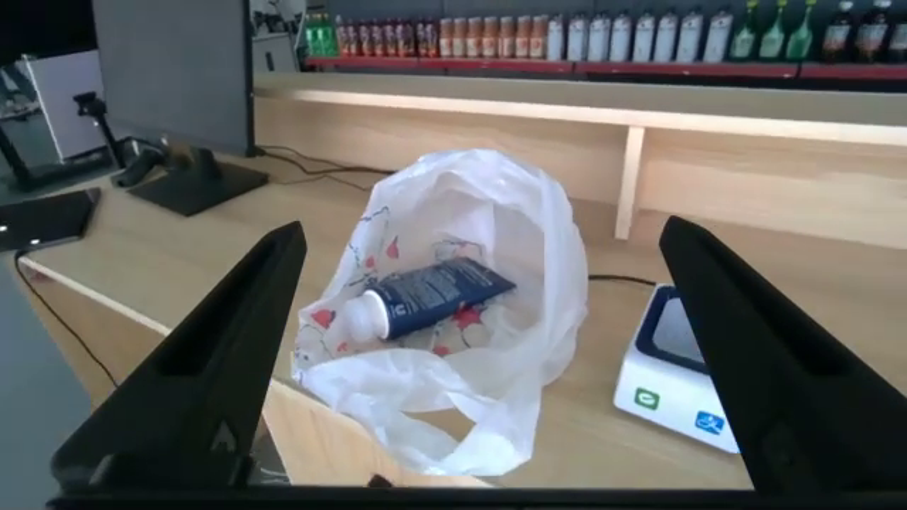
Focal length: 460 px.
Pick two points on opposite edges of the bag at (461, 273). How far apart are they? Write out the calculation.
True size ≈ 29.0 cm
Edge pixels: (388, 449), (509, 159)
Apparent size = √((509 - 388)² + (449 - 159)²) = 314 px
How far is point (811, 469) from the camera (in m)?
0.07
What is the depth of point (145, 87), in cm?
83.9
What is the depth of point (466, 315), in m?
0.48
